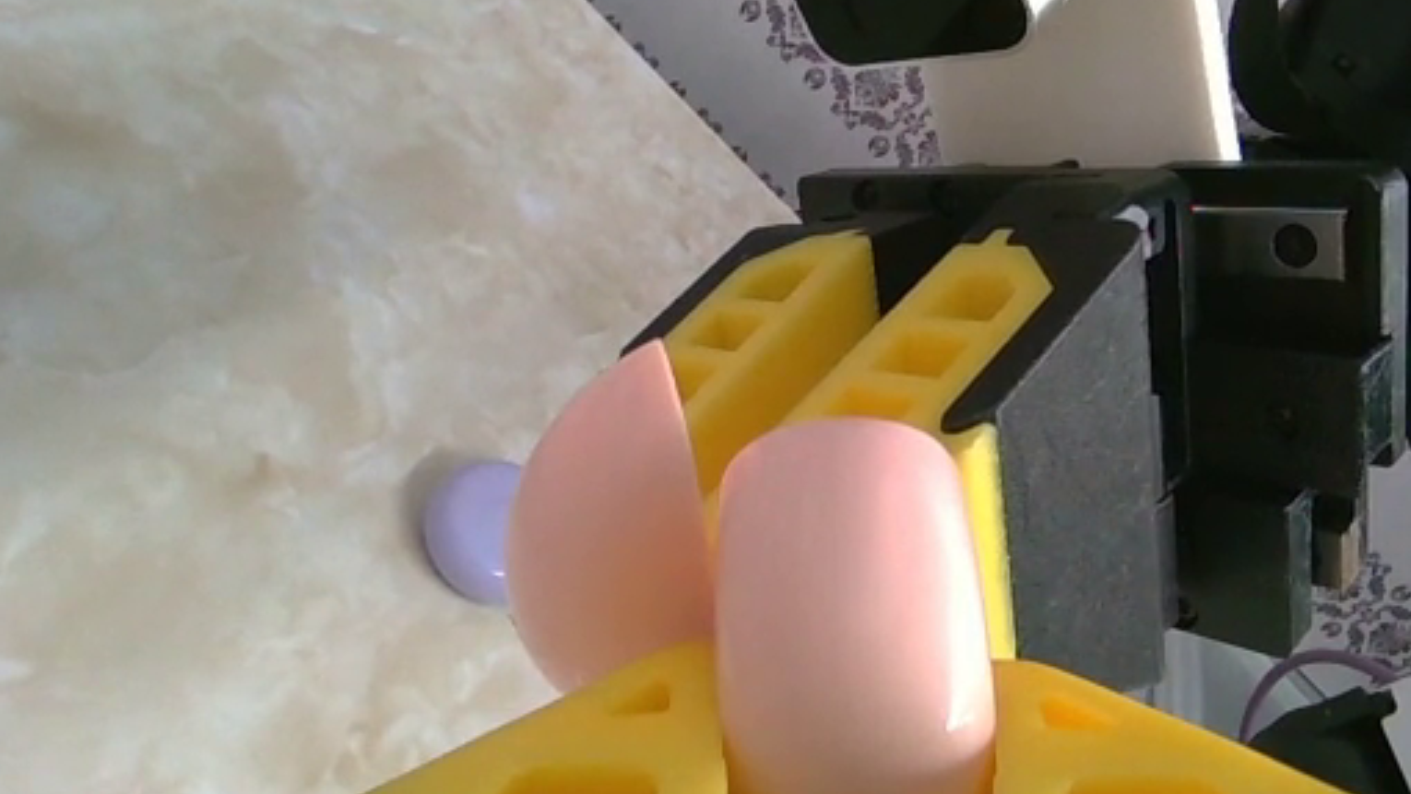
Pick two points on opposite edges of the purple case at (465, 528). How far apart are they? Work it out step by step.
True span ≈ 4.2 cm
Opposite edges: (459, 592), (473, 463)
Span in the image = √((473 − 459)² + (592 − 463)²) = 130 px
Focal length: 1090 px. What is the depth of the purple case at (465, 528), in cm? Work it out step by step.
Depth = focal length × true span ÷ span in the image = 1090 × 4.2 ÷ 130 = 35.2 cm
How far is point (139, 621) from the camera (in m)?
0.276
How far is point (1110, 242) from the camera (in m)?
0.130
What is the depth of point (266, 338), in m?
0.352
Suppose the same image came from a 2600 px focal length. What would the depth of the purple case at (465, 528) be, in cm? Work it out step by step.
Depth = focal length × true span ÷ span in the image = 2600 × 4.2 ÷ 130 = 84.0 cm
